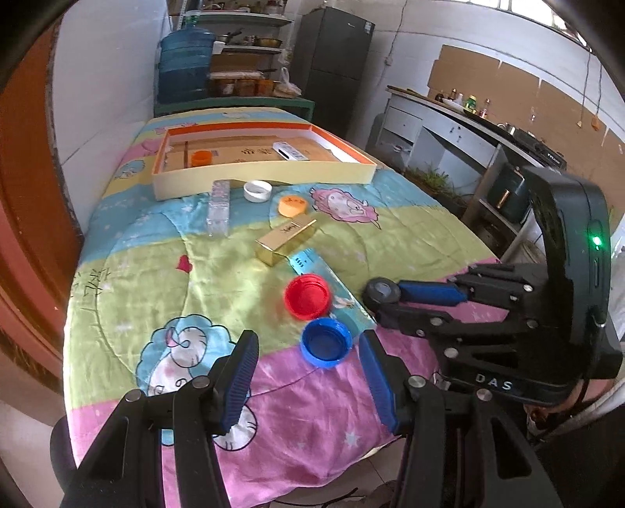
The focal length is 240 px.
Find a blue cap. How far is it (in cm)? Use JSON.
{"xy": [326, 342], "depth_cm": 14.6}
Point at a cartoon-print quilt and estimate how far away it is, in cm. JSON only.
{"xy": [390, 234], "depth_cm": 24.8}
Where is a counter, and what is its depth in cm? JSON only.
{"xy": [460, 117], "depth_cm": 86.4}
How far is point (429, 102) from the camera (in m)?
0.986
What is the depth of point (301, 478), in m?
0.088
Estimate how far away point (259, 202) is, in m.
0.245
